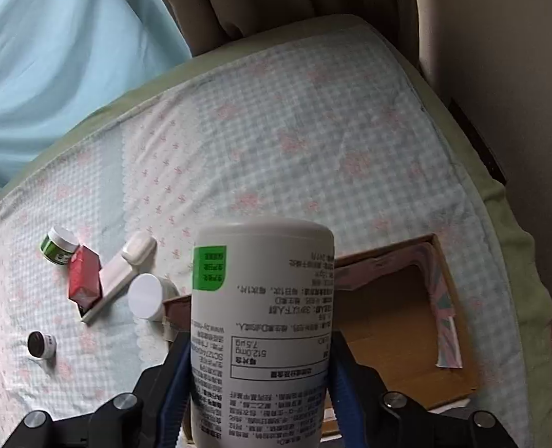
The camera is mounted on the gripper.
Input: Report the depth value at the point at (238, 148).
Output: I'd estimate 52.3 cm.
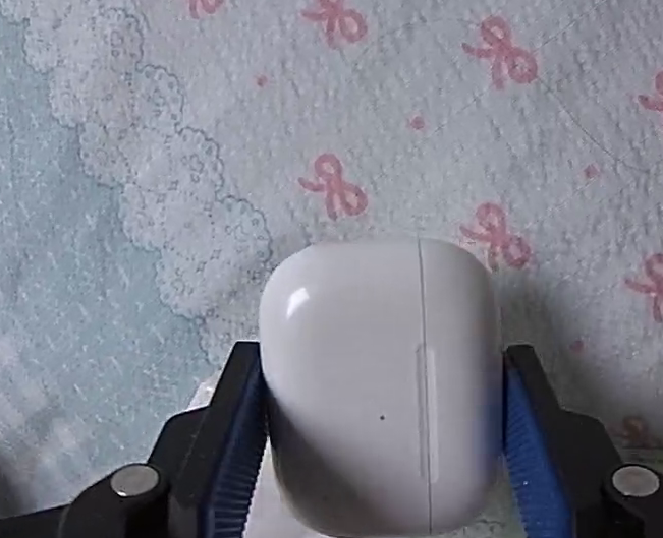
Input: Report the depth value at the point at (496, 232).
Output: I'd estimate 13.2 cm.
